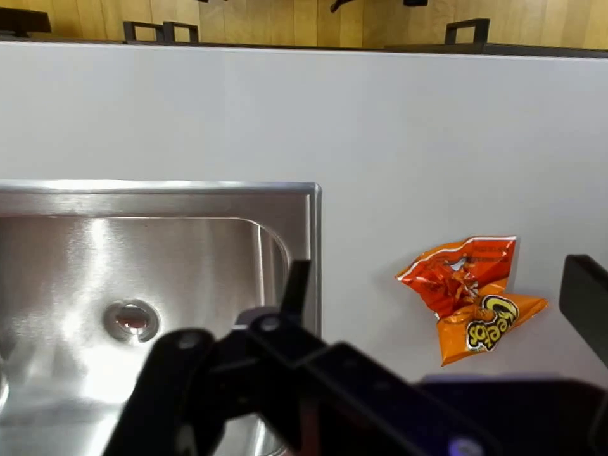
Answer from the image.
Q: After turning this image a quarter turn counterclockwise, is the drain below or above the snack packet at <457, 274>? Return JSON.
A: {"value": "below"}
Q: Measuring each object's horizontal distance from the right edge of the image, which is farther, the drain or the snack packet at <457, 274>? Return JSON.
A: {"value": "the drain"}
